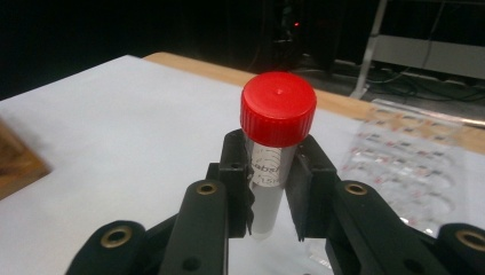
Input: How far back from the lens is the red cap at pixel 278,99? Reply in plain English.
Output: From where the picture was taken, the red cap at pixel 278,99 is about 56 millimetres away.
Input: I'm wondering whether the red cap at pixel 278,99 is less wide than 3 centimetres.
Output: yes
